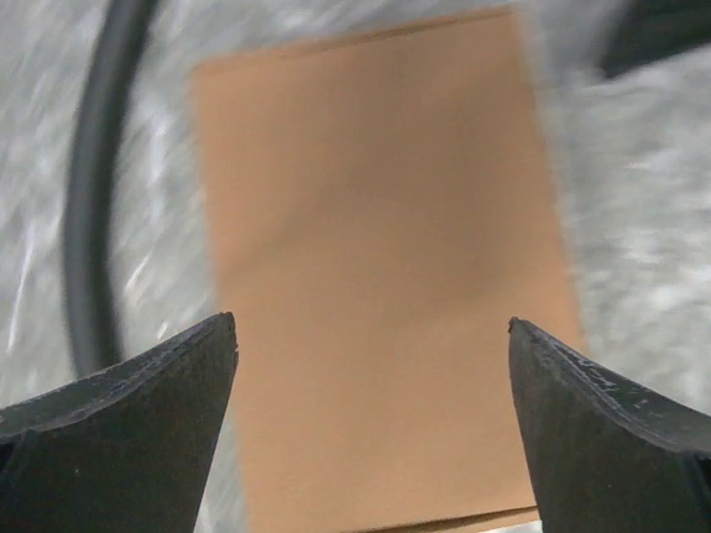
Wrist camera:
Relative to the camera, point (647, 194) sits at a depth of 319 millimetres.
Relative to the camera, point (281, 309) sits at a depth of 279 millimetres.
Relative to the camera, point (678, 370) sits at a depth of 309 millimetres.
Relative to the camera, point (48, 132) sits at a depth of 371 millimetres.
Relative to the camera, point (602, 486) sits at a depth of 79 millimetres.
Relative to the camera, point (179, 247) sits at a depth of 353 millimetres.
